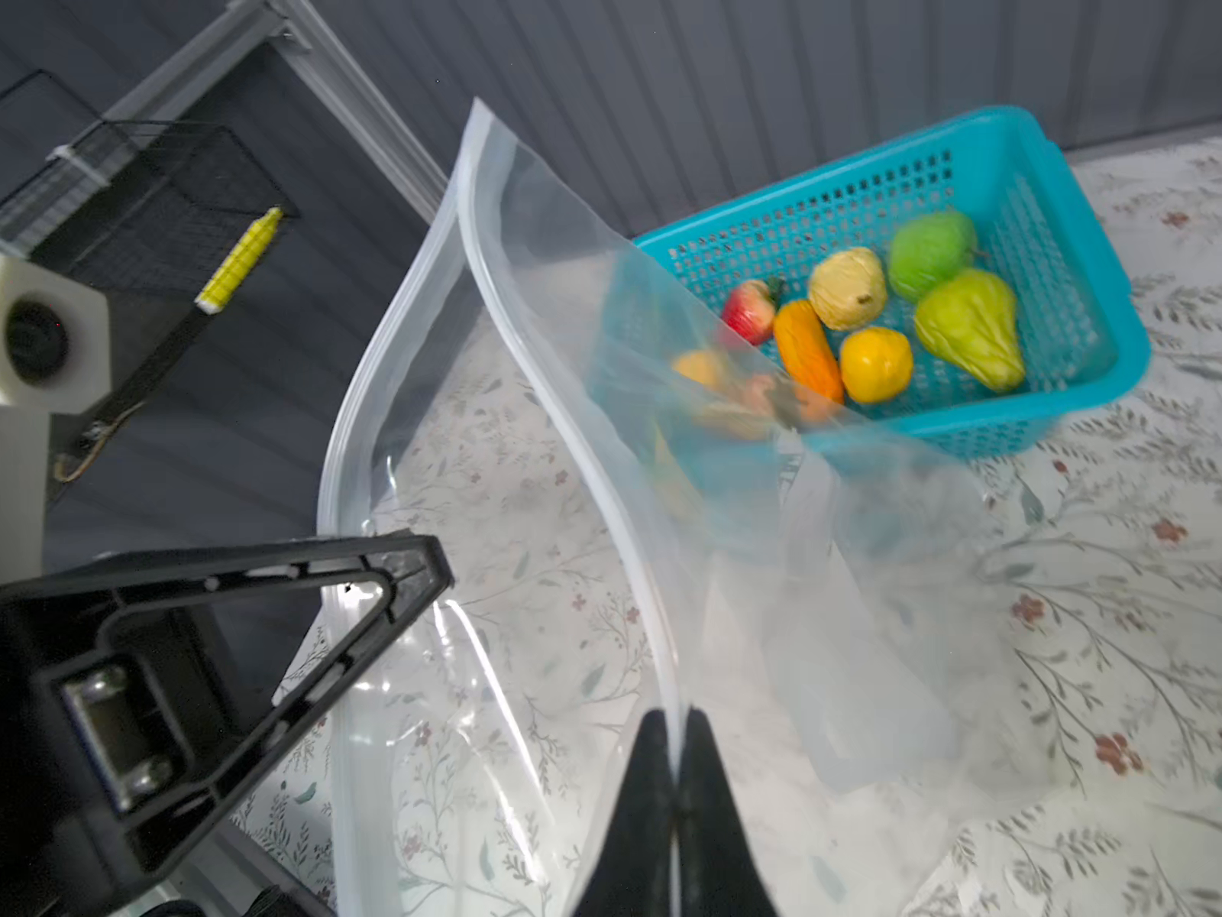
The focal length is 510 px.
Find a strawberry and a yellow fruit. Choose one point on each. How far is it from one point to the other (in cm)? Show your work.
Strawberry: pixel (751, 300), depth ≈ 48.3 cm
Yellow fruit: pixel (879, 348), depth ≈ 39.6 cm
Difference in the image plane ≈ 10.3 cm
Depth difference = 48.3 - 39.6 = 8.7 cm
Total distance = √(difference in the image plane² + depth difference²) = √(10.3² + 8.7²) = 13.5 cm
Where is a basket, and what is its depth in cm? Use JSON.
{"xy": [981, 163], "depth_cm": 40.6}
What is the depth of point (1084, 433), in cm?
35.2
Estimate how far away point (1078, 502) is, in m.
0.332
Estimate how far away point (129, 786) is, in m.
0.106
